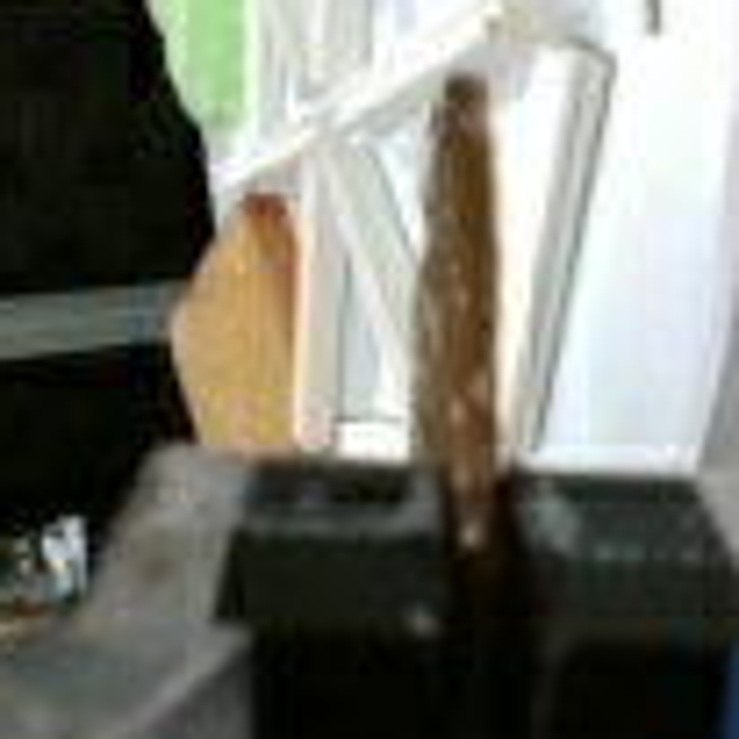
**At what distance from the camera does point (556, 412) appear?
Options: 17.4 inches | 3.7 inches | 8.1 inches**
8.1 inches

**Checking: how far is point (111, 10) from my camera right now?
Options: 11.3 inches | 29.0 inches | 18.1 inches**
29.0 inches

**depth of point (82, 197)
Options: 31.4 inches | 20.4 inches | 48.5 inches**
31.4 inches

